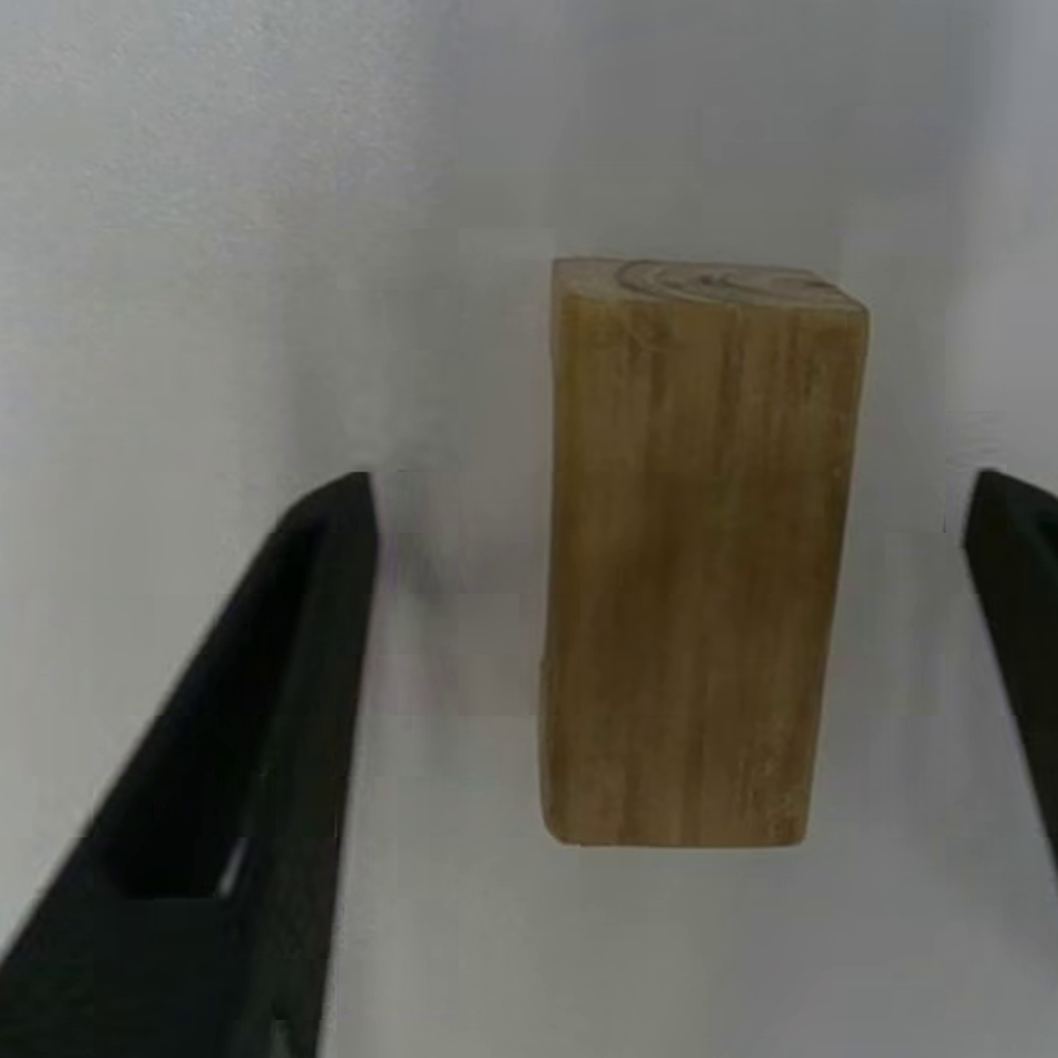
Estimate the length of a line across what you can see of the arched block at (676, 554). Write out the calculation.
True size ≈ 2.8 cm
Edges: (551, 551), (840, 559)
Size in the image = √((840 - 551)² + (559 - 551)²) = 289 px
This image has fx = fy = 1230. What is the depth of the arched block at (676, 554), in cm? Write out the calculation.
Distance from the camera = focal length × true size / size in the image = 1230 × 2.8 / 289 = 11.9 cm
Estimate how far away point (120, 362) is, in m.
0.14
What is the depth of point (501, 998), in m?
0.17
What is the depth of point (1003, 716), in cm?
16.3
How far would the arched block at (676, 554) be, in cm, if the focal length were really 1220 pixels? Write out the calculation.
Distance from the camera = focal length × true size / size in the image = 1220 × 2.8 / 289 = 11.8 cm
